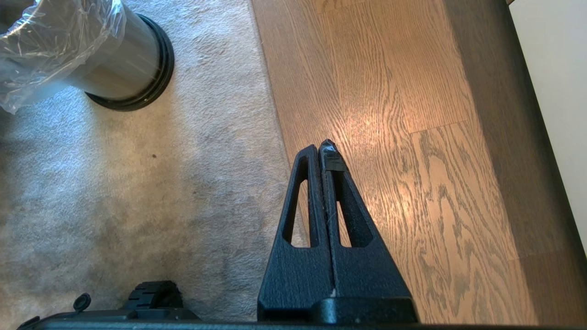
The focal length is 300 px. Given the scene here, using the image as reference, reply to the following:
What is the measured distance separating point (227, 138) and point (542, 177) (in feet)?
2.233

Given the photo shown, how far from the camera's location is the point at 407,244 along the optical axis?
62.3cm

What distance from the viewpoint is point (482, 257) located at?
611mm

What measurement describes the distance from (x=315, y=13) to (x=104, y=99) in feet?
1.681

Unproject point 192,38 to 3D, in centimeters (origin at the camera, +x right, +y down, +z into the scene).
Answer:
(-23.0, -29.5, 67.6)

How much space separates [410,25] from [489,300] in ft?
2.009

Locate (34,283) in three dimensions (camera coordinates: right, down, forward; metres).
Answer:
(-0.588, 0.270, 0.668)

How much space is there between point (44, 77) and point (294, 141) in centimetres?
44.0

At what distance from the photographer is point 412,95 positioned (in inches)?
25.09

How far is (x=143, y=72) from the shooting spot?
612 mm

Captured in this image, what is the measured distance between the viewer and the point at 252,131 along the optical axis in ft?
2.149

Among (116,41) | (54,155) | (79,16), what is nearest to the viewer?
(79,16)

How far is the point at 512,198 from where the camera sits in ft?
2.009

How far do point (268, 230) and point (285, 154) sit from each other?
0.559 feet

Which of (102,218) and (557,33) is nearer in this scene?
(557,33)

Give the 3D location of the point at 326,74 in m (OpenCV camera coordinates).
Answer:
(0.076, -0.205, 0.654)

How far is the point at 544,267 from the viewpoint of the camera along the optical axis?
0.600 meters

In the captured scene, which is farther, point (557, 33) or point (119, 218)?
point (119, 218)

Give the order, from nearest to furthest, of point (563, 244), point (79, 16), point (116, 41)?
point (79, 16), point (116, 41), point (563, 244)

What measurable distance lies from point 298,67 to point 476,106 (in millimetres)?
396

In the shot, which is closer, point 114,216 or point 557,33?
point 557,33

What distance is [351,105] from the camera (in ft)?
2.121

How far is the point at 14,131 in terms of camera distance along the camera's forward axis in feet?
2.268
